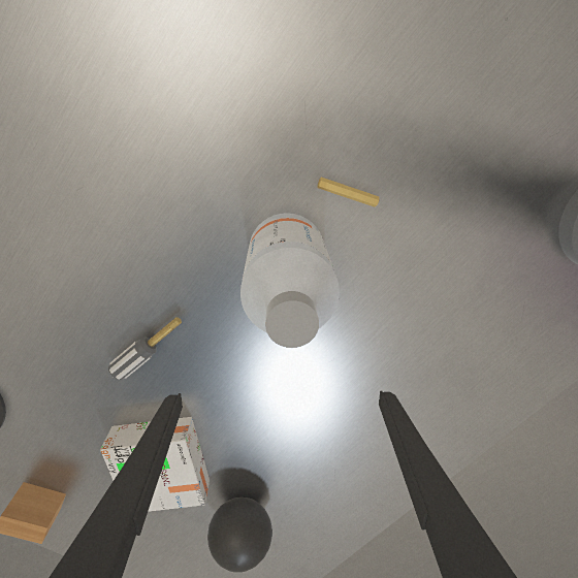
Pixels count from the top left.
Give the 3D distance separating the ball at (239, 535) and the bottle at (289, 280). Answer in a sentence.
A string stretched from the ball at (239, 535) to the bottle at (289, 280) would measure 12.2 in.
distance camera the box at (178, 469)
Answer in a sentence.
The scene depth at the box at (178, 469) is 15.7 in.
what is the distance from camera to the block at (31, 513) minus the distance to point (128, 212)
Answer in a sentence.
The front-to-back separation from point (128, 212) back to the block at (31, 513) is 3.7 in.
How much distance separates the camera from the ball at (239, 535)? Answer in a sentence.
The ball at (239, 535) has a depth from the camera of 16.0 in.
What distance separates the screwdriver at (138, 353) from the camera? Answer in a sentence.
The image puts the screwdriver at (138, 353) at a depth of 14.2 in.
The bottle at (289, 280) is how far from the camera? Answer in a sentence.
The camera sees the bottle at (289, 280) at a depth of 9.3 in.
